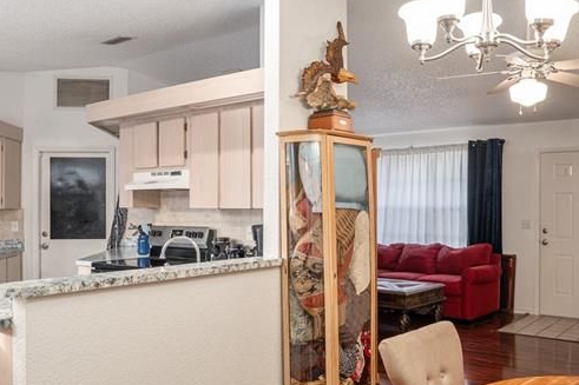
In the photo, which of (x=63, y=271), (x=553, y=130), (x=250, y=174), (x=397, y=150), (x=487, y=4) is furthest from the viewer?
(x=397, y=150)

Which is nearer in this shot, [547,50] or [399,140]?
[547,50]

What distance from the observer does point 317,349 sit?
3386 millimetres

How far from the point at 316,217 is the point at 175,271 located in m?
0.87

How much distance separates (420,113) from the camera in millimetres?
7255

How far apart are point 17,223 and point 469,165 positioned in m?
5.43

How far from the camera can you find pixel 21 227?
616 centimetres

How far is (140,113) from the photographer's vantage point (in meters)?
4.65

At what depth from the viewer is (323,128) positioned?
341 cm

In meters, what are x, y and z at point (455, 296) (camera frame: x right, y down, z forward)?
(1.89, 1.18, 6.67)

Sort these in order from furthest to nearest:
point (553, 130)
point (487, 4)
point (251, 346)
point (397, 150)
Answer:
point (397, 150)
point (553, 130)
point (251, 346)
point (487, 4)

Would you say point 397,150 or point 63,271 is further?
point 397,150

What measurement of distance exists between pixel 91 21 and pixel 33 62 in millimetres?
1588

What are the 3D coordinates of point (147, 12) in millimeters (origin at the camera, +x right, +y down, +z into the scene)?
(-945, -1212, 4113)

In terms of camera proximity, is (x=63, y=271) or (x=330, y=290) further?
(x=63, y=271)

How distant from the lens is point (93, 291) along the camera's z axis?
2.54 meters

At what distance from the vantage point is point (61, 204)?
19.8 ft

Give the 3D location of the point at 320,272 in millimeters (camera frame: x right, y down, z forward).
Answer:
(178, 455, 3364)

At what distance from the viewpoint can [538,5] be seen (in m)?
1.80

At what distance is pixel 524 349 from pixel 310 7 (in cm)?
379

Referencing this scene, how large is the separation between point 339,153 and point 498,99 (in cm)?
352

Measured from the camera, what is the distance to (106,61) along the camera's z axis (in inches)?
221

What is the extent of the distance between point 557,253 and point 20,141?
6.12m
